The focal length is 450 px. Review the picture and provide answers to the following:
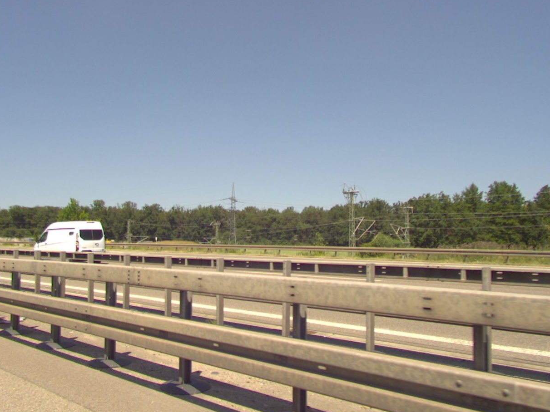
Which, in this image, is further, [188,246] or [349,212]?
[349,212]

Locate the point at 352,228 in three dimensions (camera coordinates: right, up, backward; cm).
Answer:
(979, -280, -5814)

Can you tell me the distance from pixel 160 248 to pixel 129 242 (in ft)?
60.3

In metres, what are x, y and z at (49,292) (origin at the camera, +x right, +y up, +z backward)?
(-6.57, -2.45, -12.65)

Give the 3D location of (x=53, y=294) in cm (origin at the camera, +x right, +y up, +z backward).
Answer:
(-613, -239, -1202)

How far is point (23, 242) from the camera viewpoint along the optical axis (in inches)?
2255

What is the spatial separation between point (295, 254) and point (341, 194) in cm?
2775

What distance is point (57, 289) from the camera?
13.3 metres

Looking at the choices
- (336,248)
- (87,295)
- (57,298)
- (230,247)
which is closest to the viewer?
(57,298)

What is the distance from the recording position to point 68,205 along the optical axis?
59901 millimetres

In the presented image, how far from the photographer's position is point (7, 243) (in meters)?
69.2

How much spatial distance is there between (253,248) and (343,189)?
90.1ft

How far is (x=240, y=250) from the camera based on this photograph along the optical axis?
34924 mm

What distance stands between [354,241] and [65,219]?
127ft

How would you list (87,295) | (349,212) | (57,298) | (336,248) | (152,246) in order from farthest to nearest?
(349,212) > (152,246) > (336,248) > (87,295) > (57,298)

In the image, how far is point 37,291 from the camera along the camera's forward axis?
12.7 meters

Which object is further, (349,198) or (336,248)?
(349,198)

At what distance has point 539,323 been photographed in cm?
243

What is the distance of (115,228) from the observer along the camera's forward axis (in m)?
22.0

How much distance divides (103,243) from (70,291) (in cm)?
892

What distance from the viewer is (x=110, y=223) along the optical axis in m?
21.9

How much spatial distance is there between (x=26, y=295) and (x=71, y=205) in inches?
2104

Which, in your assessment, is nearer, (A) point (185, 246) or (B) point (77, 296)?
(B) point (77, 296)
